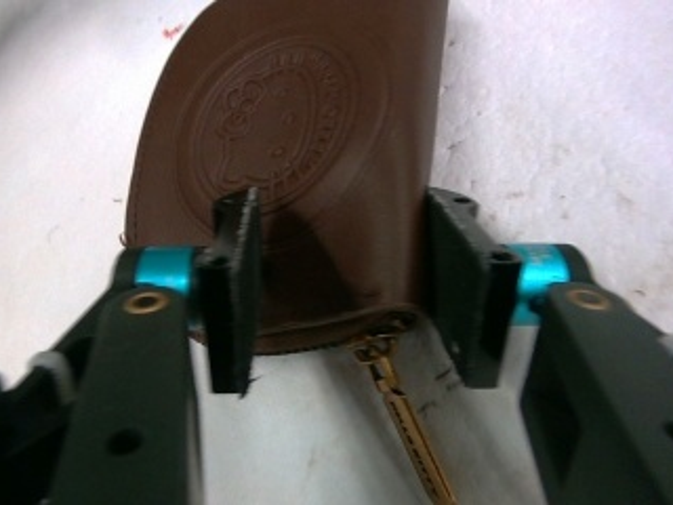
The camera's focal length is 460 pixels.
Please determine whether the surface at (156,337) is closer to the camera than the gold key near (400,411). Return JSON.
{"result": true}
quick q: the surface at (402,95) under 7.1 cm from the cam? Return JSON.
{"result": false}
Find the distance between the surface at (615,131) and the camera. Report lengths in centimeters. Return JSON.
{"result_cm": 10.9}
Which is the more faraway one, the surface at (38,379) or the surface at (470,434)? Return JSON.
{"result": "surface at (470,434)"}
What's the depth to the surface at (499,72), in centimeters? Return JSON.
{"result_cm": 12.6}
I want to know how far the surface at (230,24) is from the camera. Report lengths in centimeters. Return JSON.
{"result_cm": 12.5}
